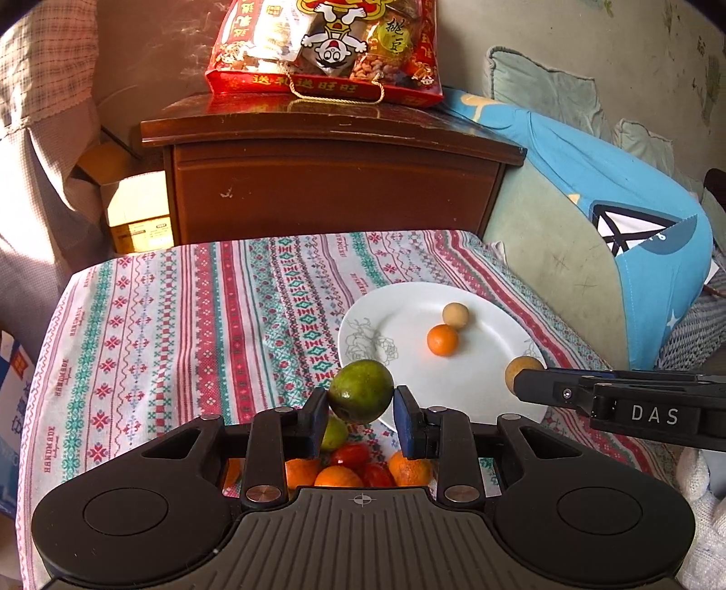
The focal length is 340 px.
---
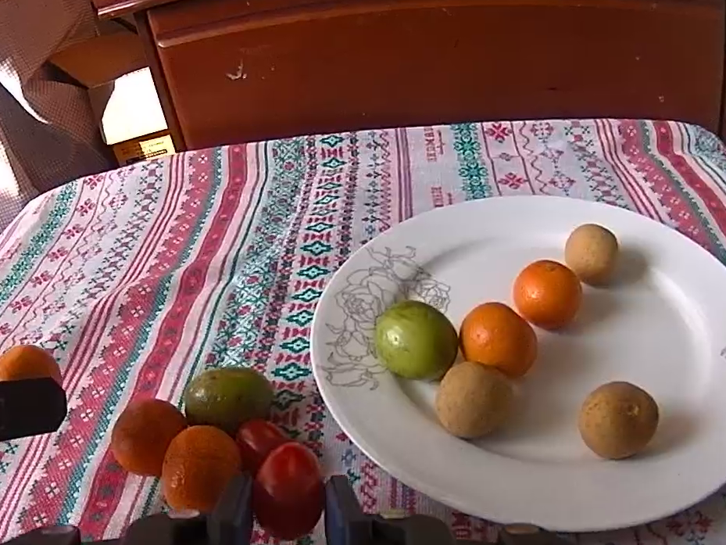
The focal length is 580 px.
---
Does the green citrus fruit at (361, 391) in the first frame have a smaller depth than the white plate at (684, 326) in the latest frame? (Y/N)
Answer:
Y
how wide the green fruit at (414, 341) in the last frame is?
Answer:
3.3 centimeters
